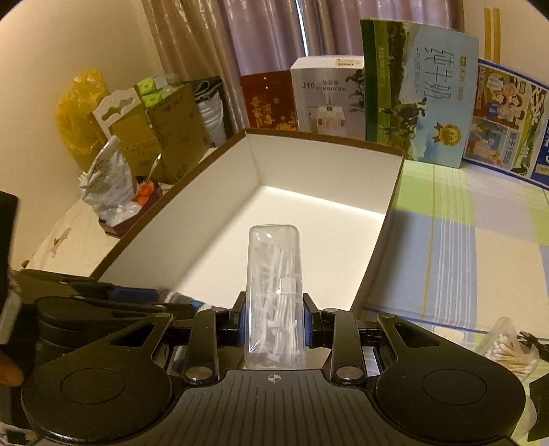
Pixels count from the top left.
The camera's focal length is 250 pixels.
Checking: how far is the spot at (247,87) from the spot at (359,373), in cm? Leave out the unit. 51.8
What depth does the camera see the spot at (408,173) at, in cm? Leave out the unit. 41.4
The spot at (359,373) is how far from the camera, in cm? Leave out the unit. 5.7
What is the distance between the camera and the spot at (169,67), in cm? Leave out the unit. 138.5
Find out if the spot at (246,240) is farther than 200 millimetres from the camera yes
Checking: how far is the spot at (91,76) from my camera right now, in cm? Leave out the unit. 92.4
